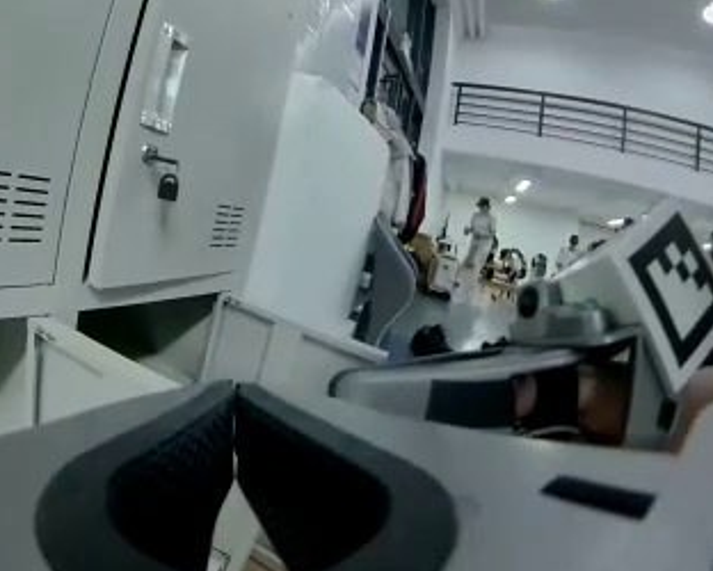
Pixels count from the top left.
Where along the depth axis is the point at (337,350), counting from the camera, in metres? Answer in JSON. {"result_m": 0.475}
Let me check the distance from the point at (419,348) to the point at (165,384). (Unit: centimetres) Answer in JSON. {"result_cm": 97.5}
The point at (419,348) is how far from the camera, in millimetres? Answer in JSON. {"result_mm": 1145}
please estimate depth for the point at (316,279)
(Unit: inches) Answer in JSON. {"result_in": 28.1}
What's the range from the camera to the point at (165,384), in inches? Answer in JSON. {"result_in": 9.4}
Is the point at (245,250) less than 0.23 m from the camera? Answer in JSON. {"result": false}
